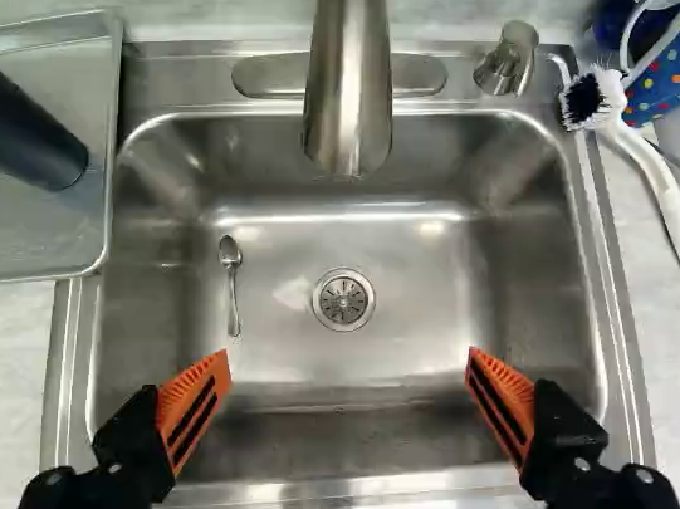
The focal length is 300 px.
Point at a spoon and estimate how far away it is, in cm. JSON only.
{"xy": [231, 283], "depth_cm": 53.3}
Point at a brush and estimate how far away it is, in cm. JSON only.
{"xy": [654, 180], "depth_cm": 34.9}
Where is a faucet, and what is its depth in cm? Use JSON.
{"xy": [350, 78], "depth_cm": 14.7}
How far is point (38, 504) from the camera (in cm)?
9.0
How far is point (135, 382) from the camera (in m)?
0.357
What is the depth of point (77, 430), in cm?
29.6
